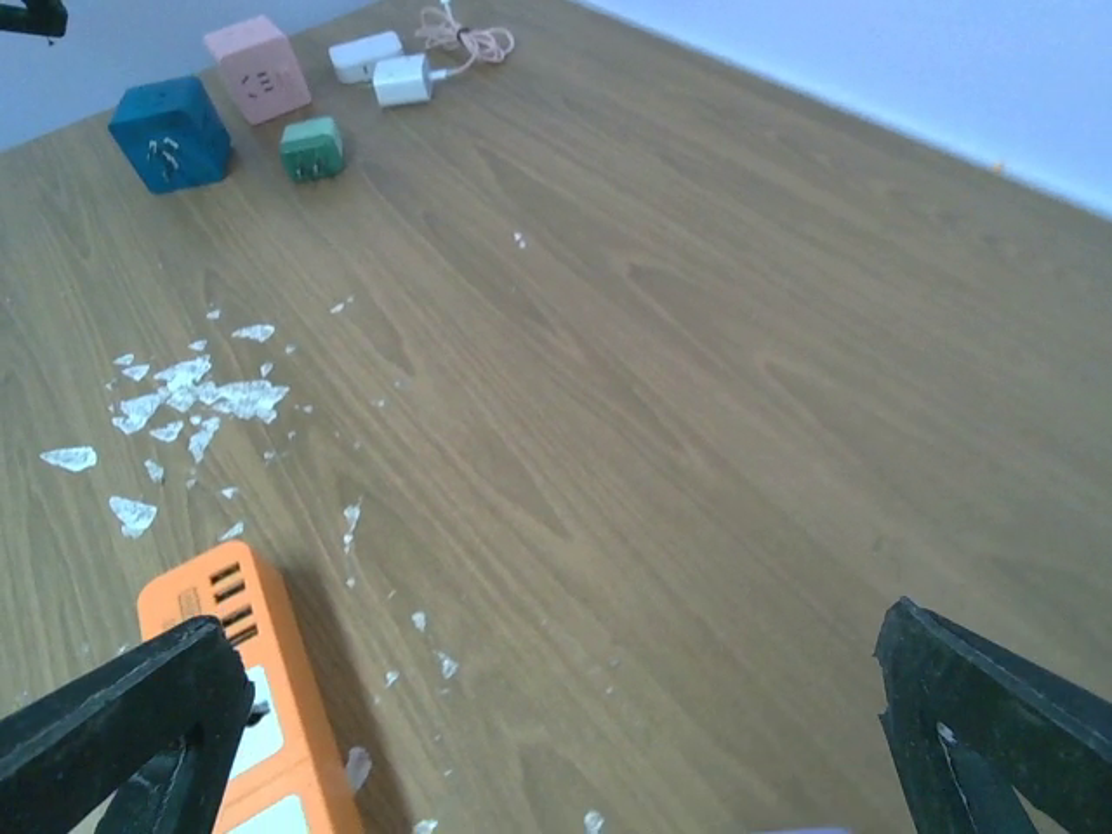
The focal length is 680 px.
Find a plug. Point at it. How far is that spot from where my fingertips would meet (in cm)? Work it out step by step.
Where the fingertips would meet: pixel (562, 653), depth ~ 9.6 cm
Plug: pixel (357, 56), depth ~ 61.1 cm
Ahead = object depth - fingertip depth = 61.1 - 9.6 = 51.5 cm
Right of the fingertips ~ -18.3 cm
Down from the fingertips ~ -36.2 cm
Straight-line distance = sqrt(ahead**2 + right**2 + down**2) = sqrt(51.5**2 + (-18.3)**2 + (-36.2)**2) = 65.6 cm
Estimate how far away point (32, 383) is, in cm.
41.3
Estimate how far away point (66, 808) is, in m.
0.063
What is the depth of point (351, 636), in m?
0.288
